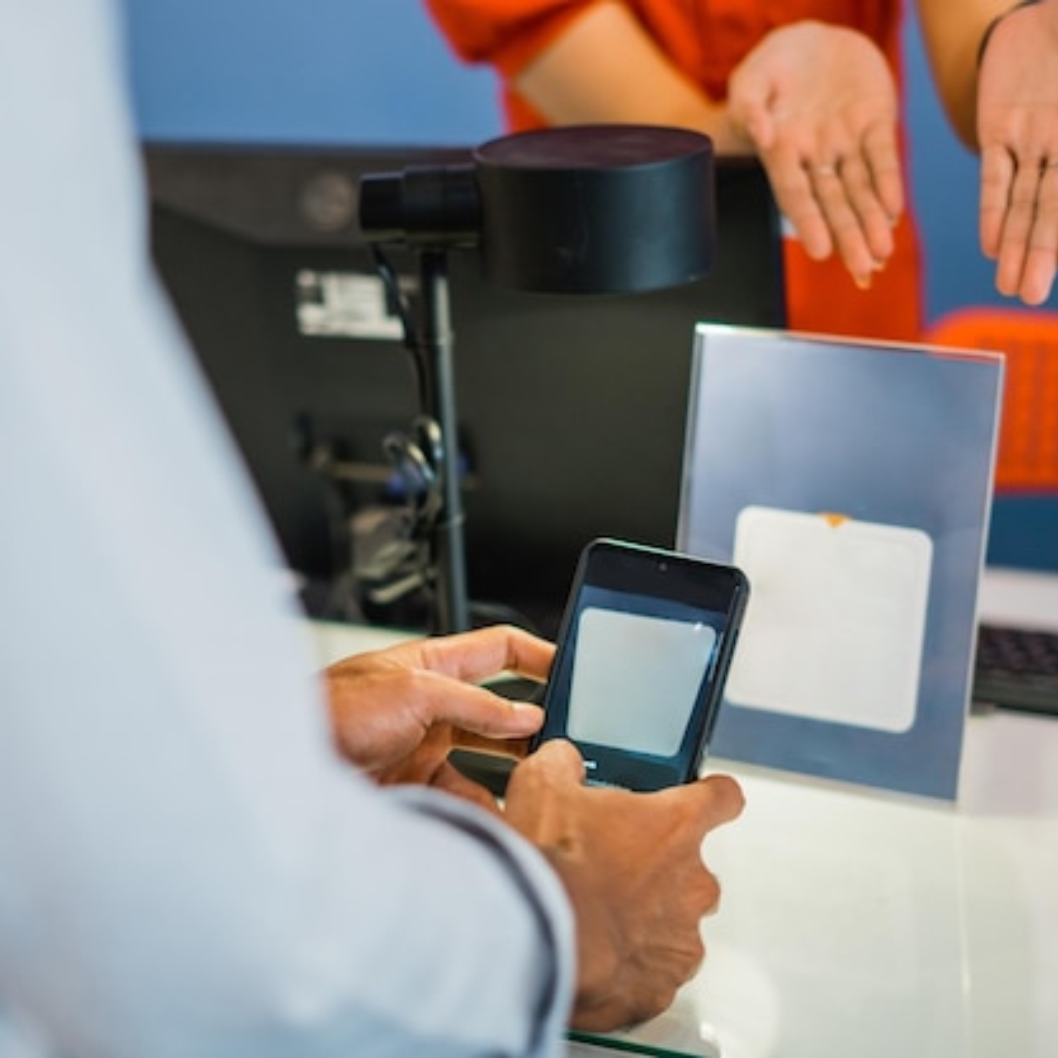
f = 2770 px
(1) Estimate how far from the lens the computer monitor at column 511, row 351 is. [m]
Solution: That's 1.837m.
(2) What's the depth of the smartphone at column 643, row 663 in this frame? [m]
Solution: Somewhere near 1.571m.
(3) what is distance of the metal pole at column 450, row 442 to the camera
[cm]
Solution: It's roughly 176.4cm from the lens.
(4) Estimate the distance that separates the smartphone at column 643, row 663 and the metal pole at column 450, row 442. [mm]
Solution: Roughly 258mm in a straight line.
